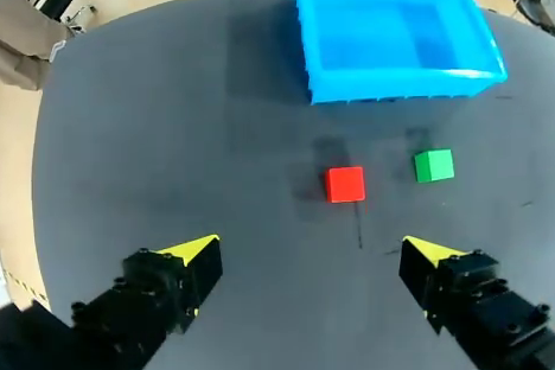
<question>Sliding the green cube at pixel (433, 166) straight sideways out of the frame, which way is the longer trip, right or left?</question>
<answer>left</answer>
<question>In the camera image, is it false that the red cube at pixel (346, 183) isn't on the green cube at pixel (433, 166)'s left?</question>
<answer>yes</answer>
